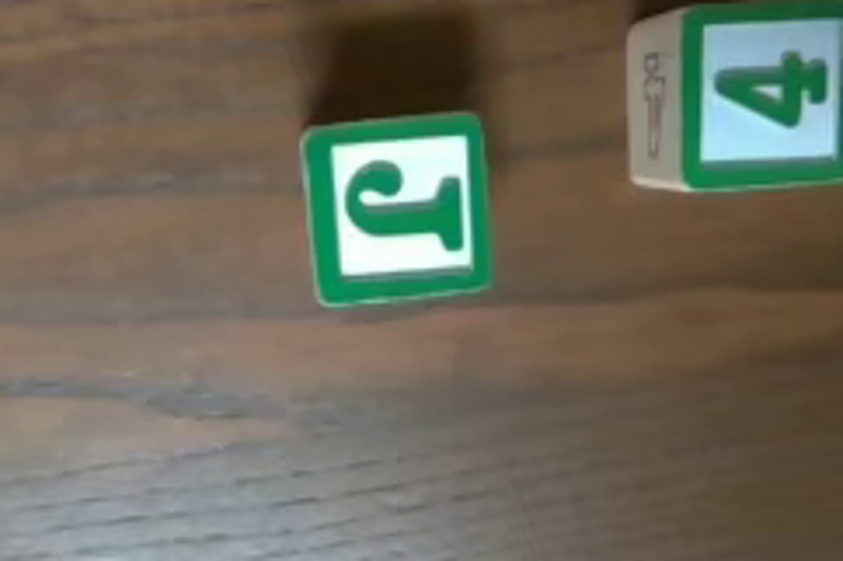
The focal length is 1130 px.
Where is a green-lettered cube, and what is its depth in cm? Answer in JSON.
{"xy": [391, 168], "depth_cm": 19.0}
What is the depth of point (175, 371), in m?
0.229
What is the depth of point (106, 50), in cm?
21.6
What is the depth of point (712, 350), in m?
0.227
